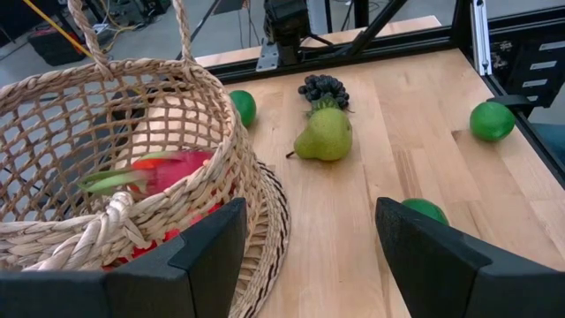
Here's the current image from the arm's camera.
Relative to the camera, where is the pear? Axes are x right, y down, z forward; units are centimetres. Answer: 5.6, -2.8, 42.1
